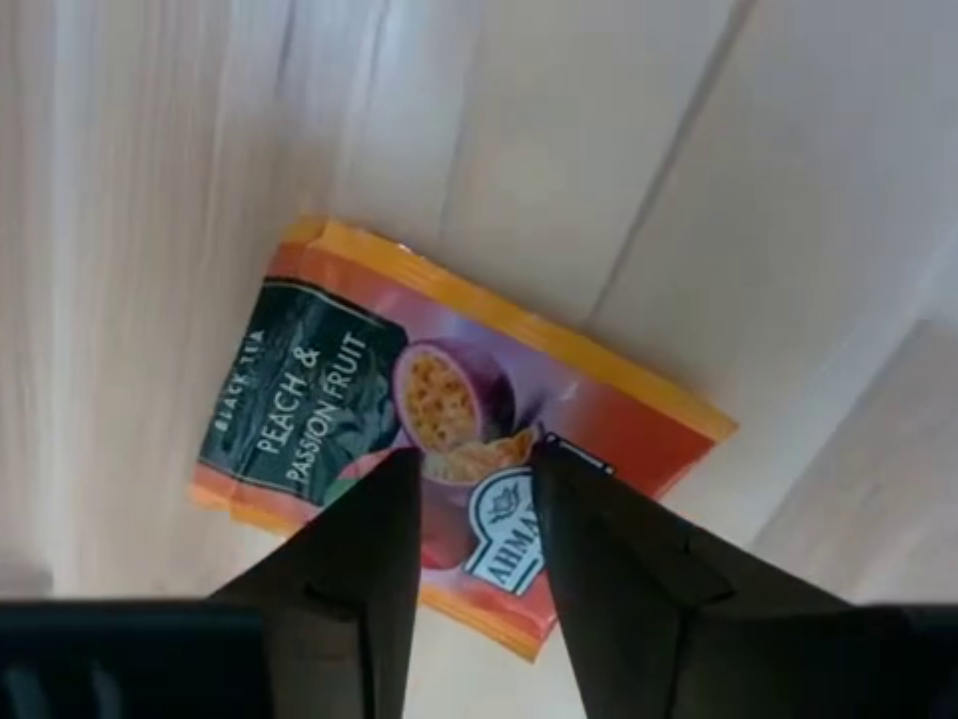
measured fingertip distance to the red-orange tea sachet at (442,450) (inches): 0.5
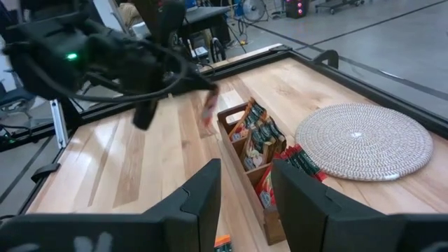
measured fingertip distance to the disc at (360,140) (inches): 13.2
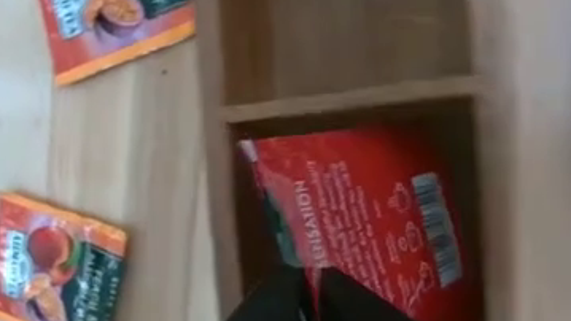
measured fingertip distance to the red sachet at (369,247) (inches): 0.7
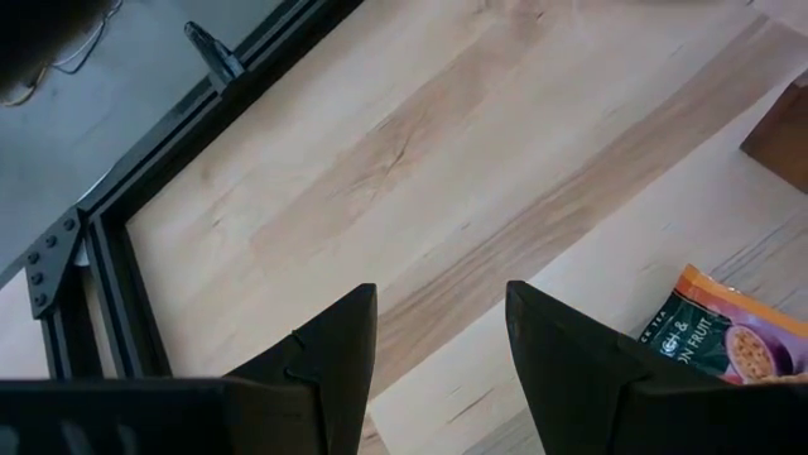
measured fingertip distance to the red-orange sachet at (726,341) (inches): 4.8
